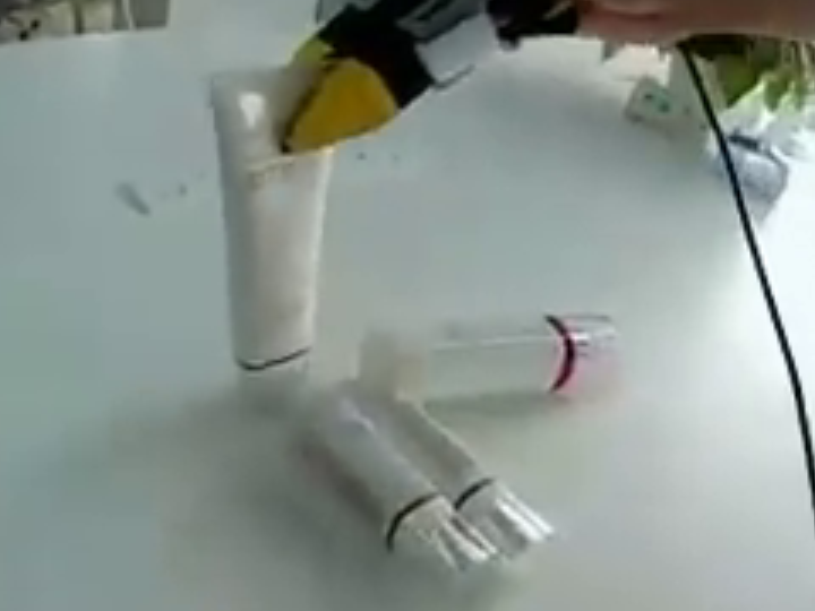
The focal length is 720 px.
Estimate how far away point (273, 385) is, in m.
0.39
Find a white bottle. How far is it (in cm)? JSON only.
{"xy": [517, 354], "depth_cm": 40.7}
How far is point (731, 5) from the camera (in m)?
0.26
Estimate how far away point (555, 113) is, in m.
0.95
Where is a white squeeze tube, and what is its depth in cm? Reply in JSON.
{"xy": [269, 188], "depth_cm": 31.0}
